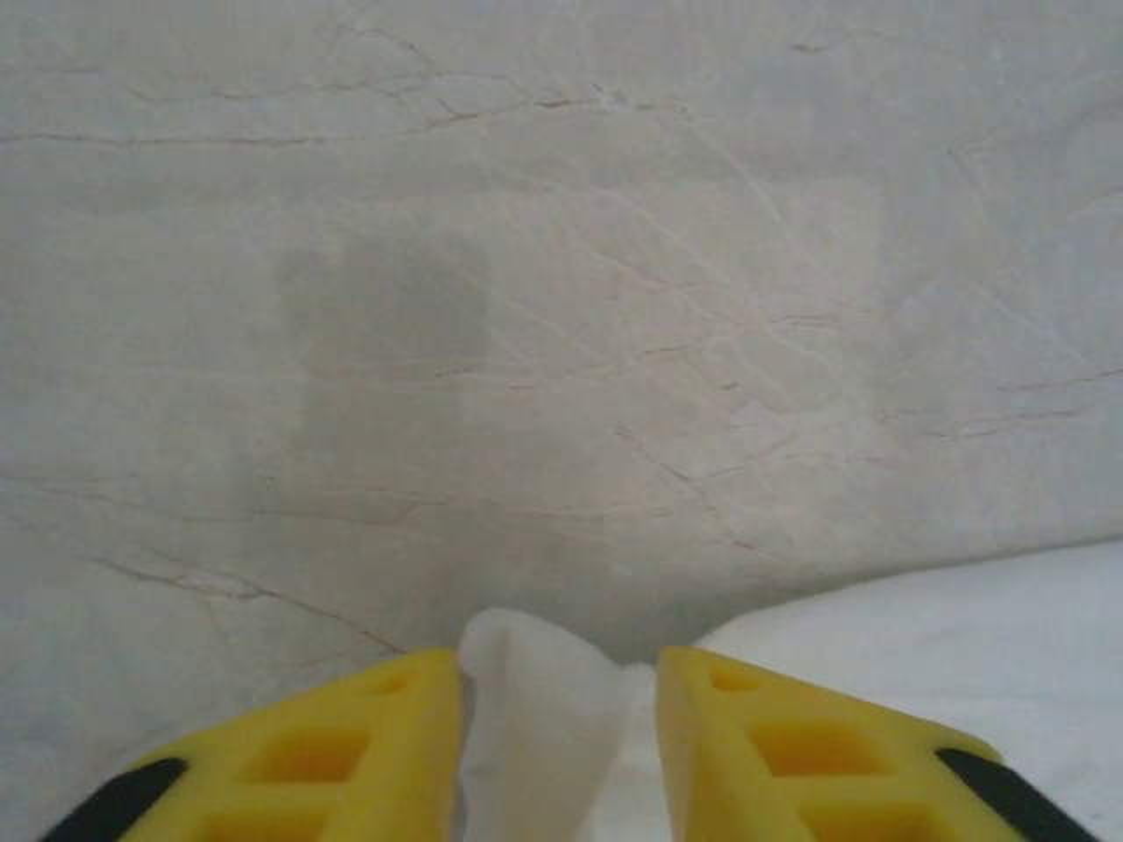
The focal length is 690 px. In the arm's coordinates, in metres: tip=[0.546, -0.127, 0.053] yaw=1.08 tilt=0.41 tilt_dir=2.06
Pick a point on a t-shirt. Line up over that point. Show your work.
T-shirt: pixel (536, 704)
Where the gripper would land: (521, 613)
Gap right in the picture ≈ 0.001 m
Gap up in the picture ≈ -0.012 m
Picture right, in the arm's axes = (cos(yaw), sin(yaw)) = (cos(1.08), sin(1.08)) = (0.471, 0.882)
Picture up, in the arm's axes = (-sin(yaw), cos(yaw)) = (-0.882, 0.471)
Move = gap right * picture right + gap up * picture up = 0.001 * (0.471, 0.882) + (-0.012) * (-0.882, 0.471) = (0.011, -0.005) m
Target = tip + move = (0.546, -0.127) + (0.011, -0.005) = (0.557, -0.132) m
Length of the move = sqrt(0.011^2 + (-0.005)^2) = 0.012 m
Lined up already (within 0.02 m)? 0.012 < 0.02, so yes
